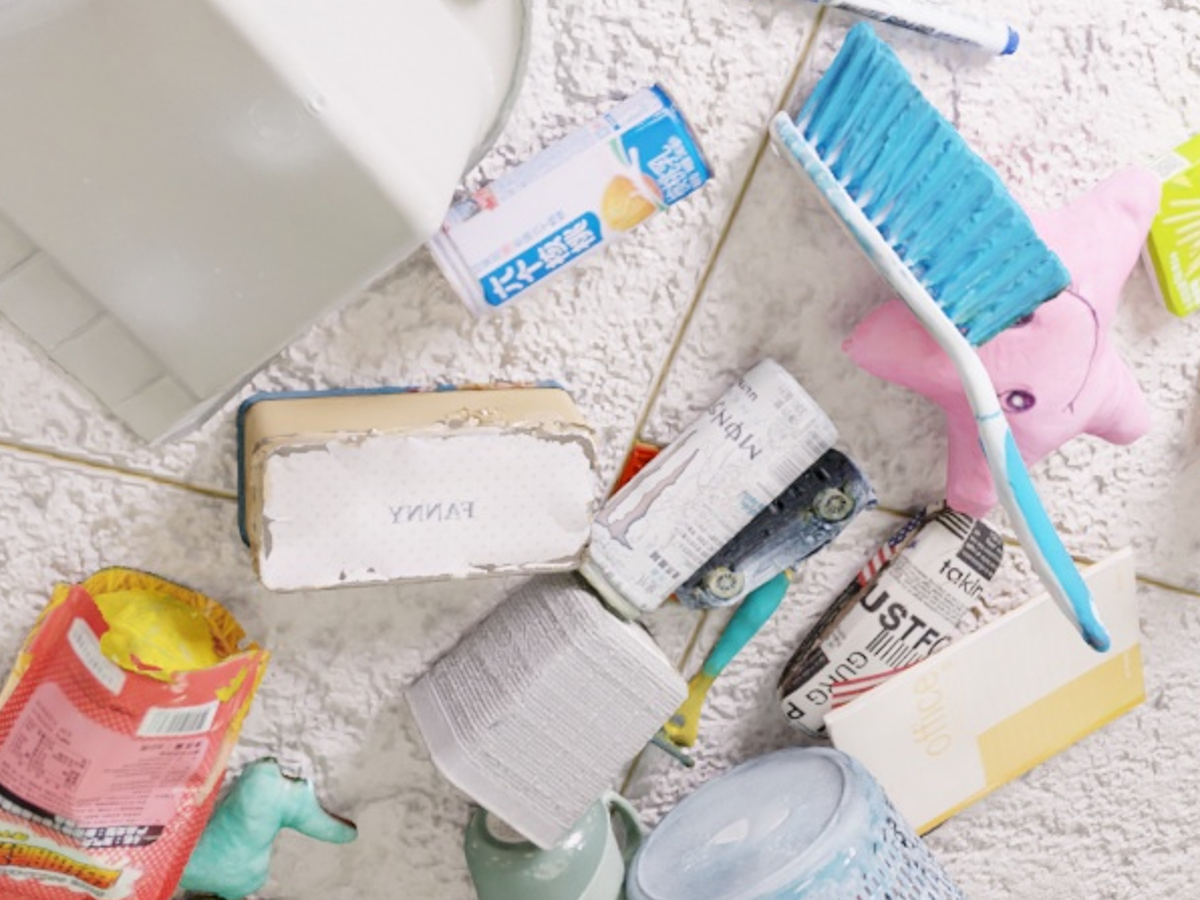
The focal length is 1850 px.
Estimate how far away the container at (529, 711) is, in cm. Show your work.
Edges: (464, 795), (637, 623)
Physical size across the line of sight ~ 12.8 cm
Apparent size = sqrt((637 - 464)**2 + (795 - 623)**2) = 244 px
Depth = focal length * physical size / apparent size = 1850 * 12.8 / 244 = 97.0 cm
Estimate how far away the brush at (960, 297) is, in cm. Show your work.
Edges: (796, 114), (1111, 647)
Physical size across the line of sight ~ 30.1 cm
Apparent size = sqrt((1111 - 796)**2 + (647 - 114)**2) = 619 px
Depth = focal length * physical size / apparent size = 1850 * 30.1 / 619 = 90.0 cm
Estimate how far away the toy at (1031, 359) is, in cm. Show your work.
Edges: (854, 362), (1159, 181)
Physical size across the line of sight ~ 18.6 cm
Apparent size = sqrt((1159 - 854)**2 + (362 - 181)**2) = 355 px
Depth = focal length * physical size / apparent size = 1850 * 18.6 / 355 = 96.9 cm
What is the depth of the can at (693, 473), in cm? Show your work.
Edges: (594, 589), (809, 394)
Physical size across the line of sight ~ 15.1 cm
Apparent size = sqrt((809 - 594)**2 + (589 - 394)**2) = 290 px
Depth = focal length * physical size / apparent size = 1850 * 15.1 / 290 = 96.3 cm
